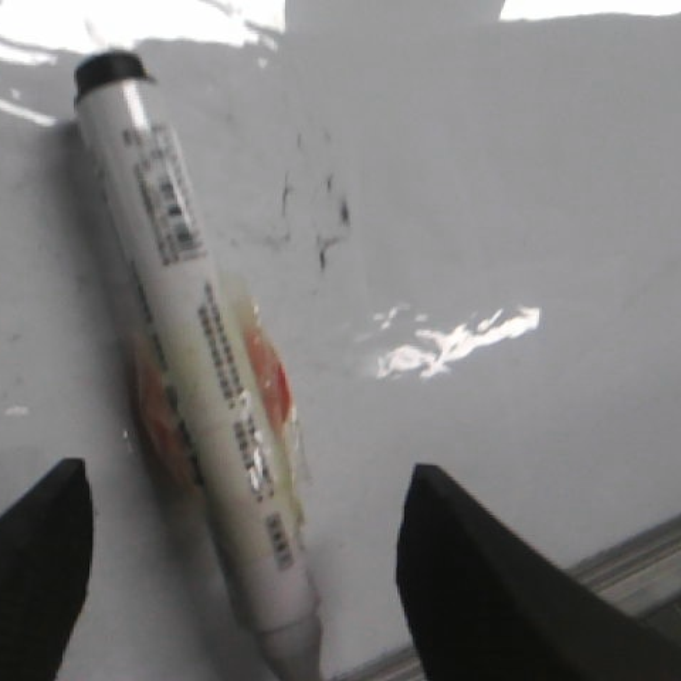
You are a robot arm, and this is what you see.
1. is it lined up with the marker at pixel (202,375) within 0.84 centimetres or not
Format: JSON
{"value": false}
